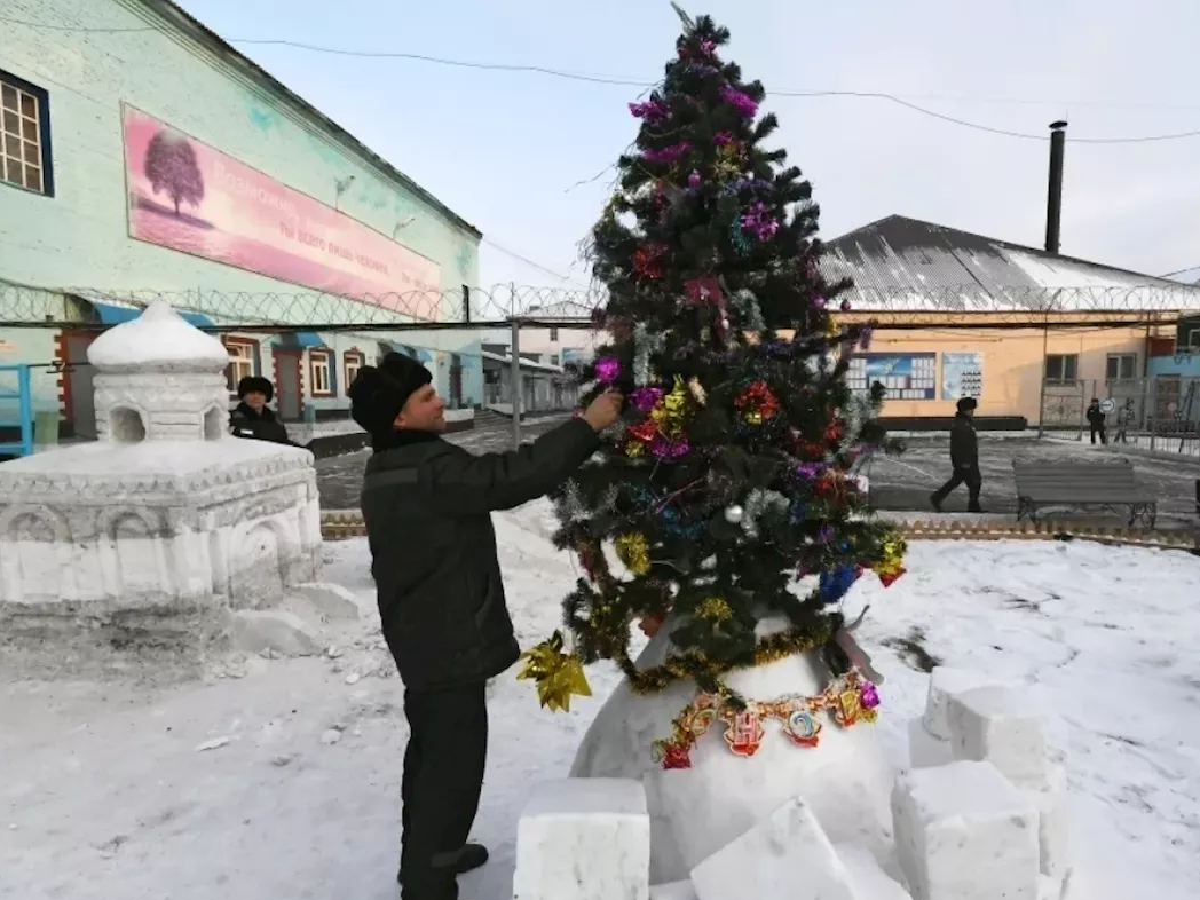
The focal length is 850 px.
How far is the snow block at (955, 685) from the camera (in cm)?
316.6
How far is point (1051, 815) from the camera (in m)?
2.705
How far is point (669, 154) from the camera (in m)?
2.541
